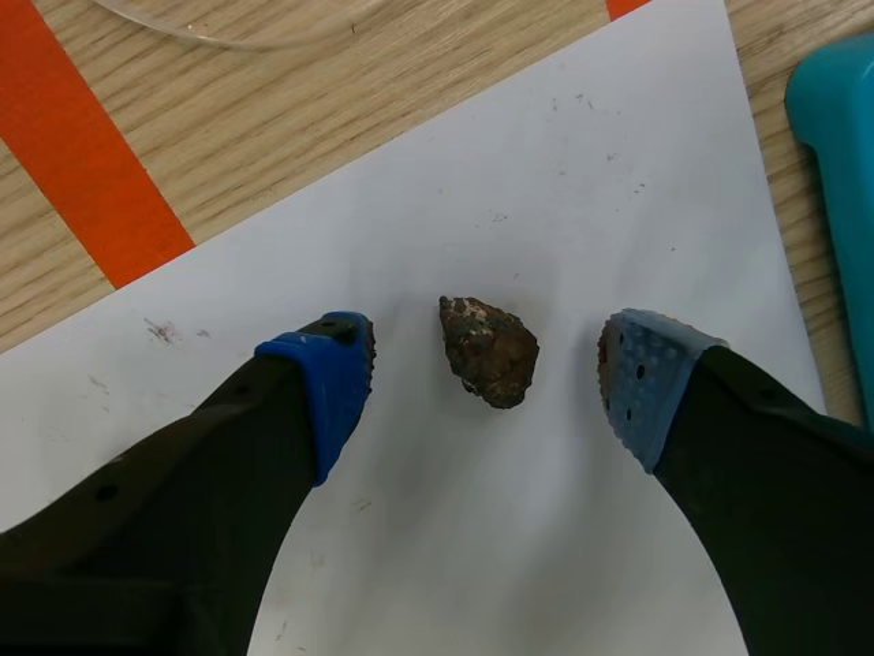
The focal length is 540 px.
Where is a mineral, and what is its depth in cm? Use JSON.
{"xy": [486, 350], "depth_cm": 10.6}
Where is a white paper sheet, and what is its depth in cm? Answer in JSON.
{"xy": [615, 176], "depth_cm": 11.6}
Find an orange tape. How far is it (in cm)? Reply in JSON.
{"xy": [82, 152], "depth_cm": 10.4}
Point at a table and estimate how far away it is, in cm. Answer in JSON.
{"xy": [451, 82], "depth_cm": 10.7}
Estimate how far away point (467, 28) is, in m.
0.10
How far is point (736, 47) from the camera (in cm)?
10.9
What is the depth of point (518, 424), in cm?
13.4
